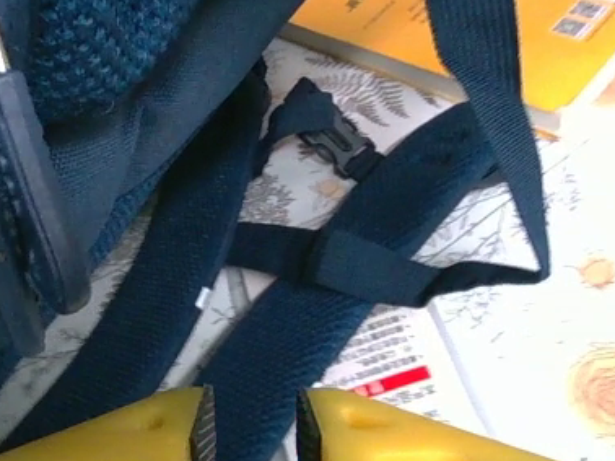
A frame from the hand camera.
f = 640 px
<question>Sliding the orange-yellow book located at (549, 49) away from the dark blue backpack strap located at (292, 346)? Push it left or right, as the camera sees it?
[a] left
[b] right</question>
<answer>[b]</answer>
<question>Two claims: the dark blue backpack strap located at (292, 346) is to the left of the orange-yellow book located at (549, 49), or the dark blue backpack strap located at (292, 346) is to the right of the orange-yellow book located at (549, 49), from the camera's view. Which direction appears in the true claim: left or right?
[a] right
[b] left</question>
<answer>[b]</answer>
